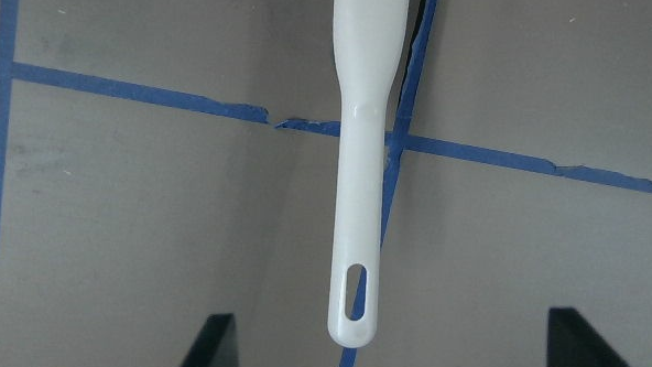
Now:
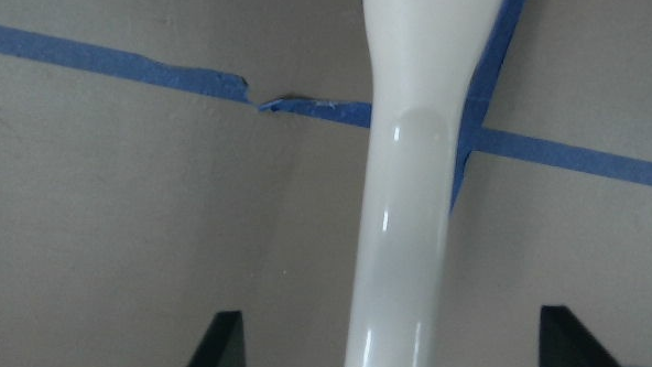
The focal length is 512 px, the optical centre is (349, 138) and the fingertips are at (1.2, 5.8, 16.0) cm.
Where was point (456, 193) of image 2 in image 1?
[396, 177]
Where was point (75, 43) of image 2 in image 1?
[167, 91]
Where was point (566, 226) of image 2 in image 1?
[466, 198]
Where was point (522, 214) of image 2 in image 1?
[438, 190]
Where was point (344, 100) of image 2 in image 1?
[325, 120]
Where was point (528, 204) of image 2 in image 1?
[440, 183]
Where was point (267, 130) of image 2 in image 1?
[279, 140]
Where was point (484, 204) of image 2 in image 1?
[413, 185]
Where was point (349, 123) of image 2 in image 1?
[328, 135]
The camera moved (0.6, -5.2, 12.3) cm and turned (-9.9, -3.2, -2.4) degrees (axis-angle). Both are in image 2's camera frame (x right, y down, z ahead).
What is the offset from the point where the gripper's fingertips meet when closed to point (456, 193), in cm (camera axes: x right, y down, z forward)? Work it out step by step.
Match in image 1: (396, 177)
Lens distortion: small
With the camera's turn undone = (396, 177) rotated by (9.9, 3.2, 2.4) degrees = (425, 91)
Parallax in y = 91 - 193 = -102 px
Pixels from centre = 91 - 138 = -47 px
Depth = (focal length * move down - pixels from centre * move ahead) / parallax = (512 * (-5.2) - (-47) * 12.3) / (-102) = (-2662.4 - (-578.1)) / (-102) = -2084.3 / (-102) = 20.4 cm
Right of the camera = (x - centre x) * depth / focal length = (456 - 349) * 20.4 / 512 = 4.3 cm
Down from the camera = (y - centre y) * depth / focal length = (193 - 138) * 20.4 / 512 = 2.2 cm
From the fingertips = (right, down, depth) - fingertips = (4.3, 2.2, 20.4) - (1.2, 5.8, 16.0) = (3.1, -3.6, 4.4) cm
Between the fingers? no
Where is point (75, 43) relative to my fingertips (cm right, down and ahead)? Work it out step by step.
Match in image 1: (167, 91)
Lens distortion: small
With the camera's turn undone = (167, 91) rotated by (9.9, 3.2, 2.4) degrees = (197, -6)
Parallax in x = 197 - 75 = 122 px
Pixels from centre = 197 - 349 = -152 px
Depth = (focal length * move right - pixels from centre * move ahead) / parallax = (512 * 0.6 - (-152) * 12.3) / 122 = (307.2 - (-1869.6)) / 122 = 2176.8 / 122 = 17.8 cm
Right of the camera = (x - centre x) * depth / focal length = (75 - 349) * 17.8 / 512 = -9.5 cm
Down from the camera = (y - centre y) * depth / focal length = (43 - 138) * 17.8 / 512 = -3.3 cm
From the fingertips = (right, down, depth) - fingertips = (-9.5, -3.3, 17.8) - (1.2, 5.8, 16.0) = (-10.7, -9.1, 1.8) cm
Between the fingers? no
